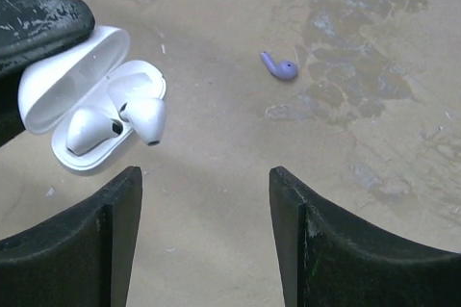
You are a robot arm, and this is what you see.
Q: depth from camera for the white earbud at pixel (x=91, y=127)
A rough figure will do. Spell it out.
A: Thirteen centimetres
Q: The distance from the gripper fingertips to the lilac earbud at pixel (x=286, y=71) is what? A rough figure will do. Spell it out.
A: Eighteen centimetres
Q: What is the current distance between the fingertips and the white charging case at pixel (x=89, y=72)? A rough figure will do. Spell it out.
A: Six centimetres
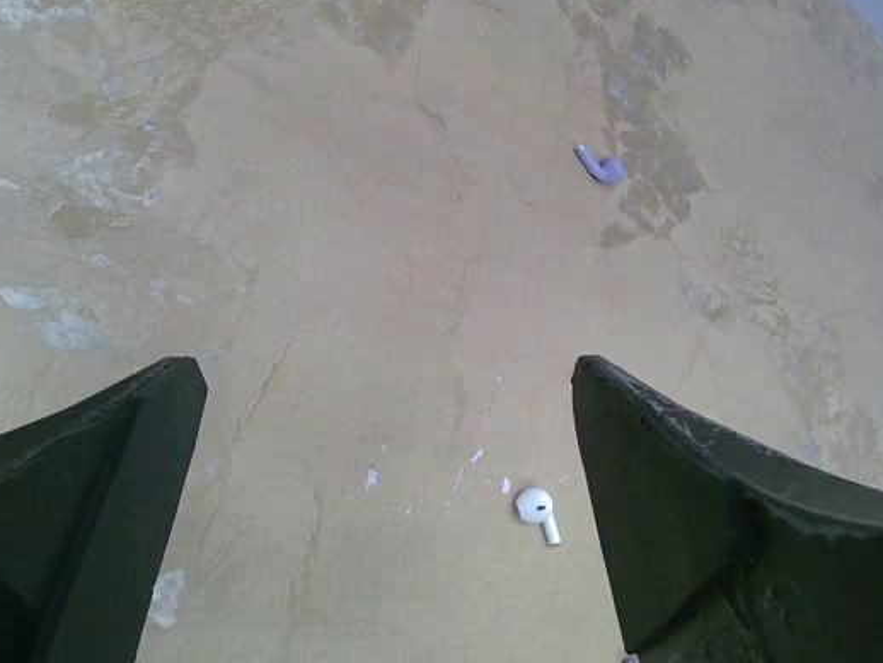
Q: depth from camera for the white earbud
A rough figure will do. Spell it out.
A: Thirty centimetres
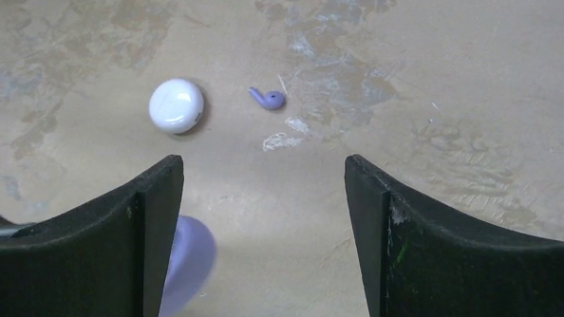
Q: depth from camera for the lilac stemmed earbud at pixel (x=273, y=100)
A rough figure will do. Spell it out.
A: Thirty-one centimetres
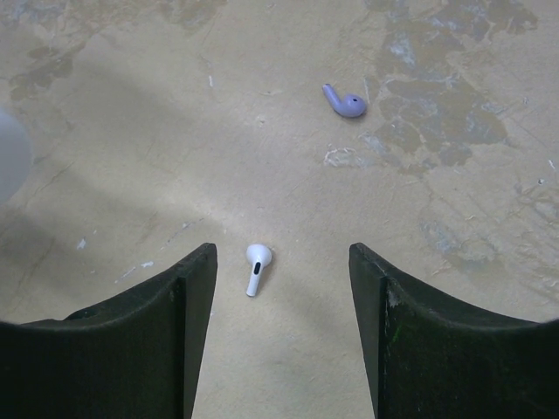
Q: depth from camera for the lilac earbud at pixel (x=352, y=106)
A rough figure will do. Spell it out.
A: Twenty-two centimetres
